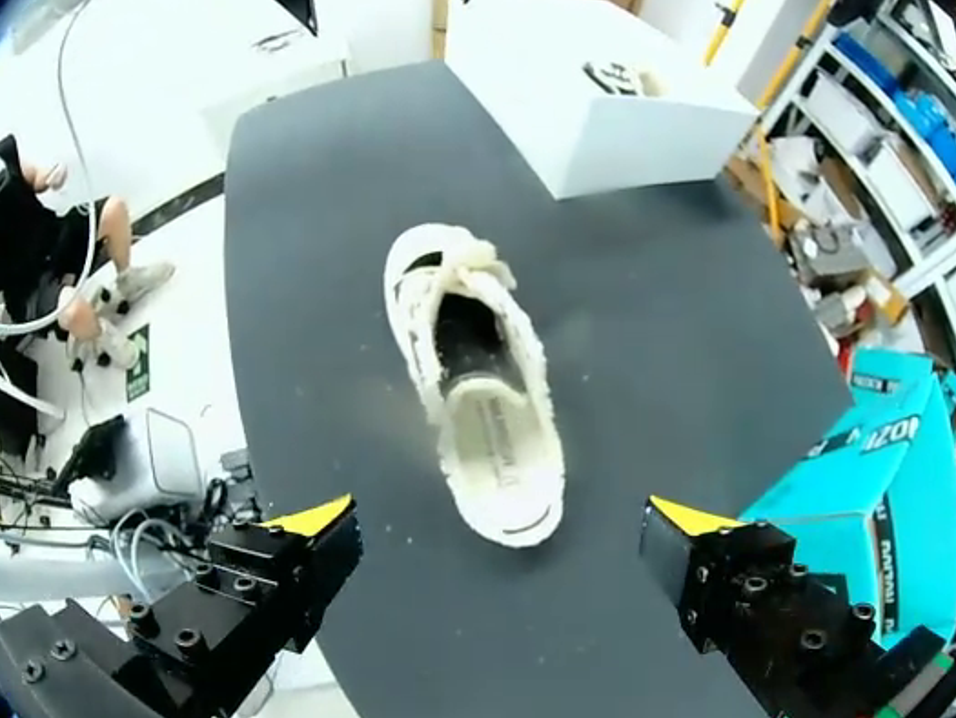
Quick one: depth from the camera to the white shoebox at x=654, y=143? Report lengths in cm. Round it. 35 cm
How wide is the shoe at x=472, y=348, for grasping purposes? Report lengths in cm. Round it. 8 cm
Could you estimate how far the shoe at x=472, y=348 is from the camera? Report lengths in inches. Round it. 10 in
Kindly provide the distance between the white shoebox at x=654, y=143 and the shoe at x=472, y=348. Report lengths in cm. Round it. 32 cm
